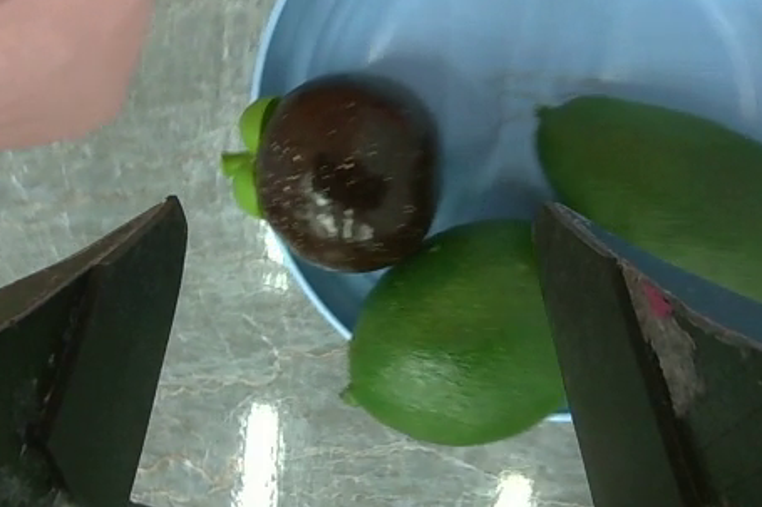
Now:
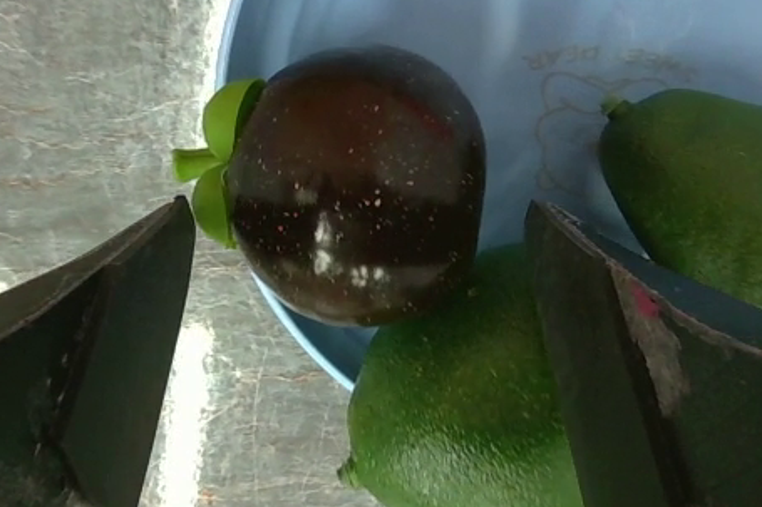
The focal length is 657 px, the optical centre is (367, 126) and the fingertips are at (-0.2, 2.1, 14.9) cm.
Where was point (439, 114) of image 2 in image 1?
[397, 112]
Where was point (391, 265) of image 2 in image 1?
[367, 218]
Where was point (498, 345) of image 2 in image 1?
[456, 281]
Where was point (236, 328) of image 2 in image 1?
[274, 311]
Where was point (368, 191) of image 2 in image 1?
[350, 167]
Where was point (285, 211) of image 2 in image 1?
[293, 184]
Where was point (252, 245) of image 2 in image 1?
[271, 211]
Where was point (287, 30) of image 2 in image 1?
[304, 64]
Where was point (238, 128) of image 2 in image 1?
[262, 129]
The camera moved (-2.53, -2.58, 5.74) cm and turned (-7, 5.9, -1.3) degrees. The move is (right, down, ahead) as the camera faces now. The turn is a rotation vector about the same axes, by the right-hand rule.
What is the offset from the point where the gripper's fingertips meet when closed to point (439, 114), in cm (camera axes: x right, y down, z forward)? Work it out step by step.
In image 1: (397, 112)
Lens distortion: small
Without the rotation = (397, 112) rotated by (7, -5.9, 1.3) degrees = (330, 31)
Disparity in x = 330 - 439 = -109 px
Pixels from centre = 330 - 367 = -37 px
Depth = (focal length · move right - pixels from centre · move ahead) / disparity = (657 · (-2.53) - (-37) · 5.74) / (-109) = (-1662.21 - (-212.38)) / (-109) = -1449.83 / (-109) = 13.3 cm
Right of the camera = (x - centre x) · depth / focal length = (439 - 367) · 13.3 / 657 = 1.5 cm
Down from the camera = (y - centre y) · depth / focal length = (114 - 126) · 13.3 / 657 = -0.2 cm
From the fingertips = (right, down, depth) - fingertips = (1.5, -0.2, 13.3) - (-0.2, 2.1, 14.9) = (1.7, -2.3, -1.6) cm
Between the fingers? no
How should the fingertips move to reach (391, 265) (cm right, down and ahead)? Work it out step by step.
In image 1: (367, 218)
Lens distortion: small
Without the rotation = (367, 218) rotated by (7, -5.9, 1.3) degrees = (298, 137)
Disparity in y = 137 - 265 = -128 px
Pixels from centre = 137 - 126 = 11 px
Depth = (focal length · move down - pixels from centre · move ahead) / disparity = (657 · (-2.58) - 11 · 5.74) / (-128) = (-1695.06 - 63.14) / (-128) = -1758.2 / (-128) = 13.7 cm
Right of the camera = (x - centre x) · depth / focal length = (391 - 367) · 13.7 / 657 = 0.5 cm
Down from the camera = (y - centre y) · depth / focal length = (265 - 126) · 13.7 / 657 = 2.9 cm
From the fingertips = (right, down, depth) - fingertips = (0.5, 2.9, 13.7) - (-0.2, 2.1, 14.9) = (0.7, 0.8, -1.2) cm
Between the fingers? yes
